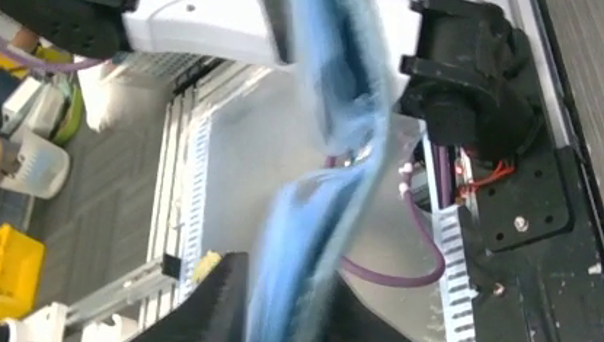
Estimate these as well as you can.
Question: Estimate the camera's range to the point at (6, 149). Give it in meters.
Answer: 3.444 m

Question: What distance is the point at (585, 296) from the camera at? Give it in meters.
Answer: 0.432 m

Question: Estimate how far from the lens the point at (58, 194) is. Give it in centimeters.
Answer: 358.0 cm

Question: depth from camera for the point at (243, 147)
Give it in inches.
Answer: 32.4 in

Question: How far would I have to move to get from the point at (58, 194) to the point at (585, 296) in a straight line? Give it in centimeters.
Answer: 352.9 cm

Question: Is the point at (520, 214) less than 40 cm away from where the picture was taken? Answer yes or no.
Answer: no

